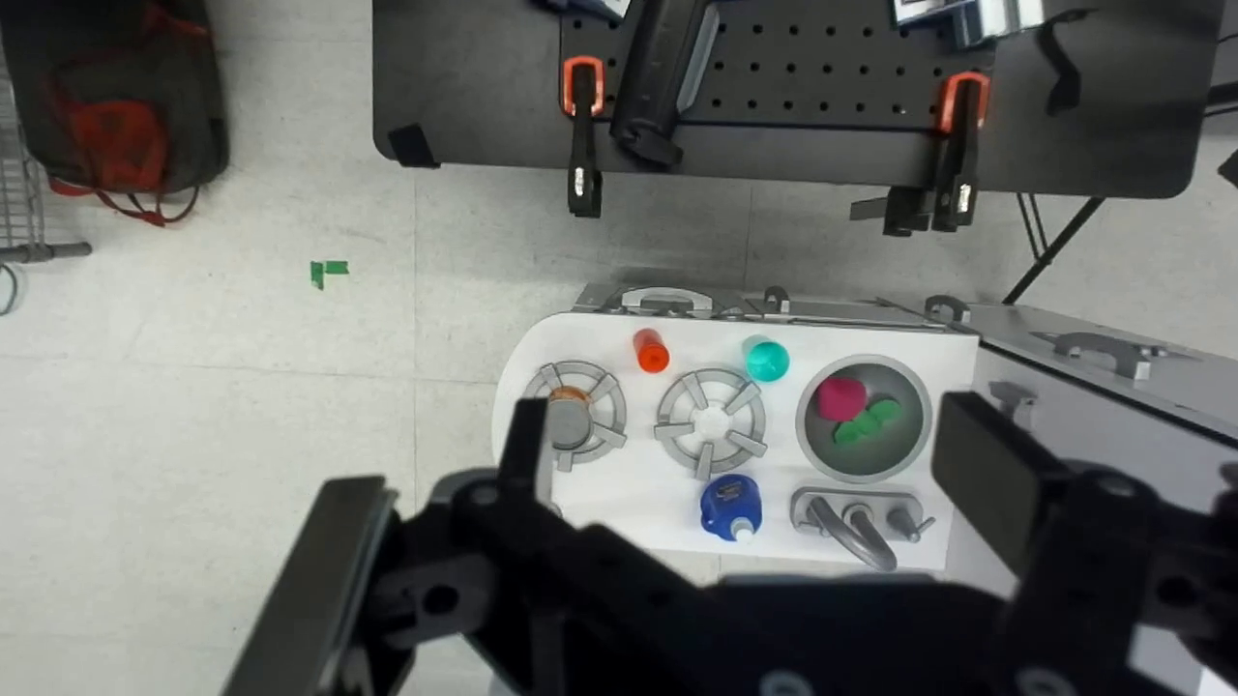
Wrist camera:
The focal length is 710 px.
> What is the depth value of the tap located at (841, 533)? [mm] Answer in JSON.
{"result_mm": 818}
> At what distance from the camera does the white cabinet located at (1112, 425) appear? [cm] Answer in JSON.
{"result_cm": 59.2}
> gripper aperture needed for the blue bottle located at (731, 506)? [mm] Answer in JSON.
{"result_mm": 72}
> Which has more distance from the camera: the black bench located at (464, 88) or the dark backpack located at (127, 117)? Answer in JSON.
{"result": "dark backpack"}
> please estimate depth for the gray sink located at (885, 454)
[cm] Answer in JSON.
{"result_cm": 86.8}
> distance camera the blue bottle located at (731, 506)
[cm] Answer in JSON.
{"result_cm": 84.3}
